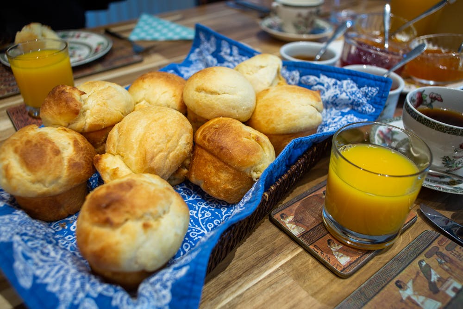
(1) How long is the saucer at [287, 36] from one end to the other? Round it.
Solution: About 13 centimetres
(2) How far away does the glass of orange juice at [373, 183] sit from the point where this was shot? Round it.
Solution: About 33 centimetres
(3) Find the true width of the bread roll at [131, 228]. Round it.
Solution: About 8 centimetres
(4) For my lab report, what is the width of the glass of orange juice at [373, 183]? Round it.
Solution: About 8 centimetres
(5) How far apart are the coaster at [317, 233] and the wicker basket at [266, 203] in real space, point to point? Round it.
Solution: About 5 centimetres
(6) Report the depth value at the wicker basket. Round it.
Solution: About 37 centimetres
